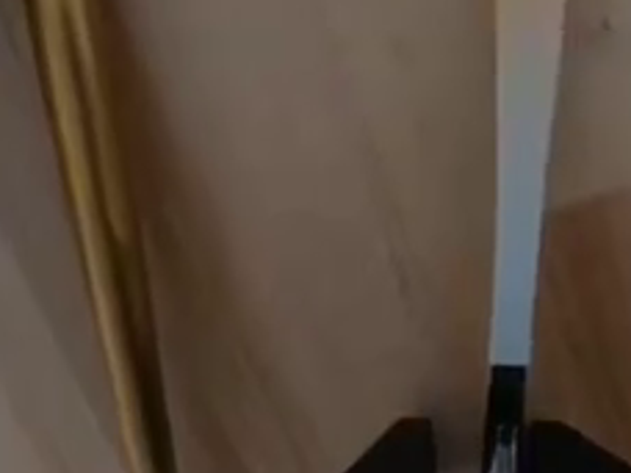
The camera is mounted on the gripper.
Input: Distance of the loose gold utensil at pixel column 89, row 170 from the lens in mm? Format: JSON
Output: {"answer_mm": 102}
Input: So how far away from us is the spot at pixel column 521, row 170 in this picture in mm? Format: JSON
Output: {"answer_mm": 95}
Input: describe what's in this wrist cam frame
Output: A blurry close-up of a wooden surface with a long thin gold metal item on the left, a pale blue-white strip on the right, and dark gripper tips at the bottom edge.
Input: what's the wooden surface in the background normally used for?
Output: It looks like a tabletop or similar work surface, normally used for putting things on.
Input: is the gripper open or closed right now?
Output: Looks closed or nearly closed
